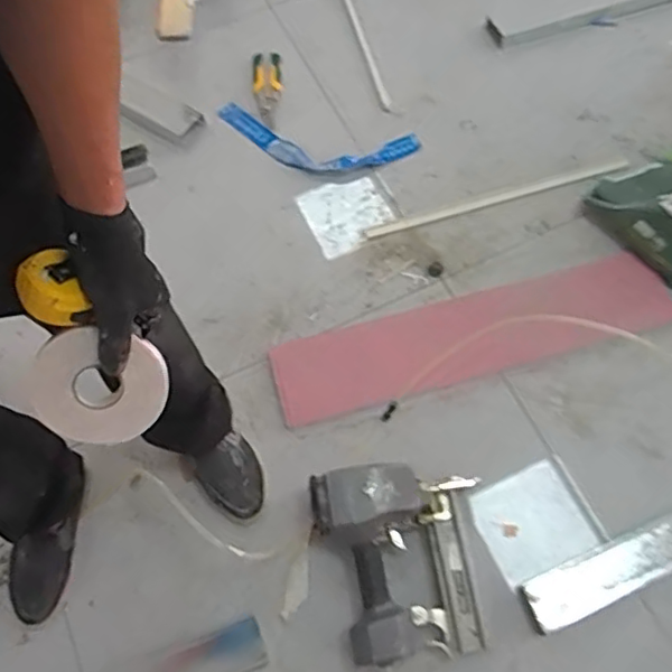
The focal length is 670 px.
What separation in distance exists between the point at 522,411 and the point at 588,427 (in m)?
0.10

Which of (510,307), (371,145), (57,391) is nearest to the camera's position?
(57,391)

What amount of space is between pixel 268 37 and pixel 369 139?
0.34 m

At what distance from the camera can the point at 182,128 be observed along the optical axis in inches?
51.97

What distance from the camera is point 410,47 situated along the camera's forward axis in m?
1.44

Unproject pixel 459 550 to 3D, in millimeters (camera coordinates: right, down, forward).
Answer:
(176, 304, 951)

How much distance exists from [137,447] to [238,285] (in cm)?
33.1

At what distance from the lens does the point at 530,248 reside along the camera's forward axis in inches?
46.50

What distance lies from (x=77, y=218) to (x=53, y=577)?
2.236 feet

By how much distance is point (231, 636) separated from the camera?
967 millimetres

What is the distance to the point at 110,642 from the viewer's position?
3.126ft

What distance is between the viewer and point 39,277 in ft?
1.71

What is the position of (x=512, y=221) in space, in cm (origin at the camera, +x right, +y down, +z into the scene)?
(31.8, -20.7, 121.0)

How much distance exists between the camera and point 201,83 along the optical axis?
134.7cm

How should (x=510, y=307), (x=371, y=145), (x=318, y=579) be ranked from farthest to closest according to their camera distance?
1. (x=371, y=145)
2. (x=510, y=307)
3. (x=318, y=579)

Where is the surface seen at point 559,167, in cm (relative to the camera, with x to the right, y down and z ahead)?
(41.8, -31.5, 125.3)

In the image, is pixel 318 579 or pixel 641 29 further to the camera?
pixel 641 29

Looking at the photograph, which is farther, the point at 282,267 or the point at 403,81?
the point at 403,81

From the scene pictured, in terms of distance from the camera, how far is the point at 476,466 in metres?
1.03

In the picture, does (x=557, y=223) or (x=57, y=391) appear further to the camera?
(x=557, y=223)

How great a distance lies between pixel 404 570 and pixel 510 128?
0.84m

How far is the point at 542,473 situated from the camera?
1007mm

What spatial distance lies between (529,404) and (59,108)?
832mm
